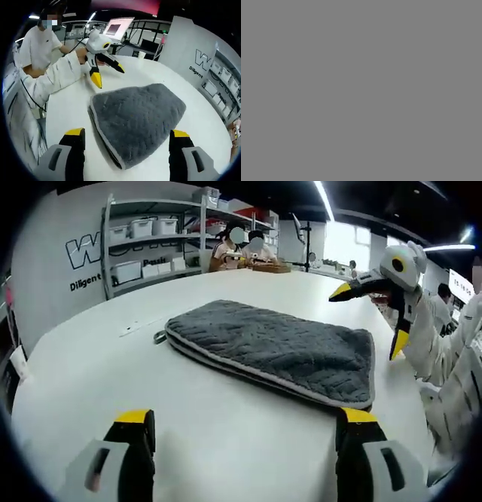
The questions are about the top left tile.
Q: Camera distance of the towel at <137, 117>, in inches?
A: 7.1 in
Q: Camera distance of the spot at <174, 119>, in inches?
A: 7.9 in
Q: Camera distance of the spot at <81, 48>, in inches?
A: 9.3 in
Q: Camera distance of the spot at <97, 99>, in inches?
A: 7.8 in
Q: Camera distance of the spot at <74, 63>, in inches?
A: 9.4 in
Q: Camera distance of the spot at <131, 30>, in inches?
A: 156.3 in
